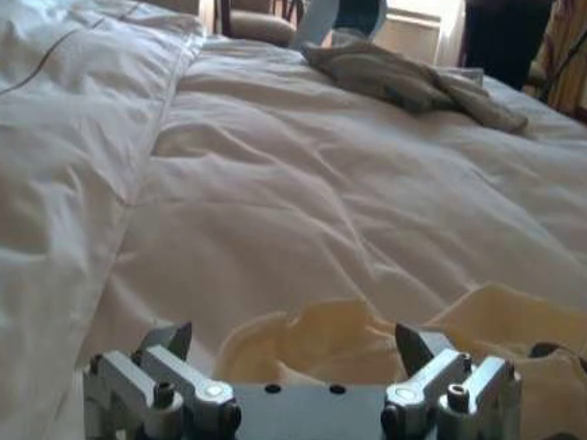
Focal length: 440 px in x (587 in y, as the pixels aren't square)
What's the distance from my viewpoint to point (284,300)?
Point (284,300) sits about 0.408 meters away.
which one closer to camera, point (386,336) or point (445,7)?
Point (386,336).
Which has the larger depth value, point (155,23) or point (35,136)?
Point (155,23).
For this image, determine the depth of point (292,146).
Its depth is about 0.674 meters.
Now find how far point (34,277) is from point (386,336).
About 0.266 meters apart.
